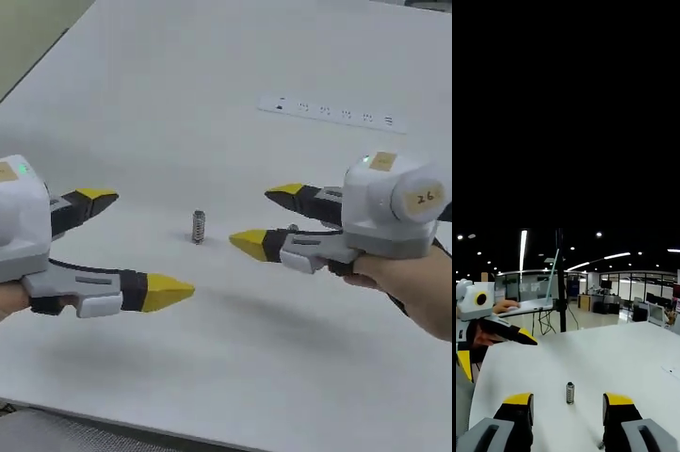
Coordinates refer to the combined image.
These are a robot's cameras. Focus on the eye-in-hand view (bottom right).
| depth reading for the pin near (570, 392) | 0.22 m |
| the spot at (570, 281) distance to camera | 5.55 m |
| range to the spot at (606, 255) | 3.89 m |
